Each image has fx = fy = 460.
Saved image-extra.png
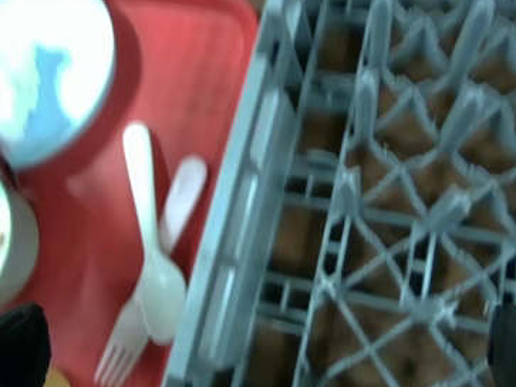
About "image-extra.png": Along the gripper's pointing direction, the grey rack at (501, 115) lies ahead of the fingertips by 20.3 cm.
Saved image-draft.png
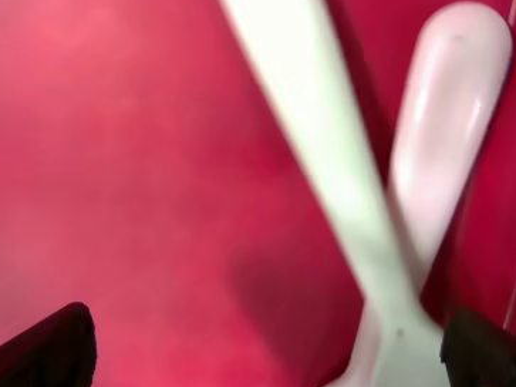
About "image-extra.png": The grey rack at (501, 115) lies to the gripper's right.
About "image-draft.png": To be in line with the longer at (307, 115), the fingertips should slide 1.0 cm right.
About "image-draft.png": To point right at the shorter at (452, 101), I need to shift 4.5 cm right and 3.6 cm up.
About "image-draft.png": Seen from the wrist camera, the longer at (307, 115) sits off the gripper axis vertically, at 3.3 cm up.
